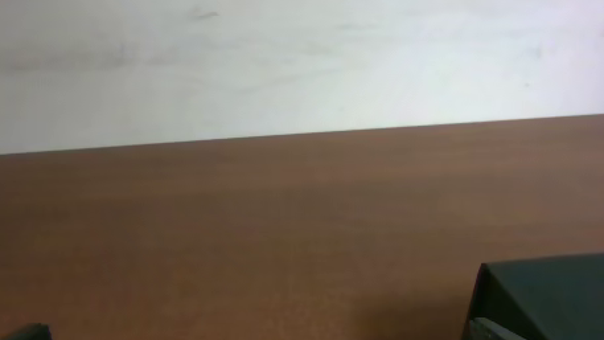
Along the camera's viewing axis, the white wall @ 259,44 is 58 centimeters out.
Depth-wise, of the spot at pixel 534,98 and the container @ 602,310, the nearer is the container @ 602,310.
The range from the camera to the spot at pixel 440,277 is 37 centimeters.
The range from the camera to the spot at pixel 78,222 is 44 centimeters.
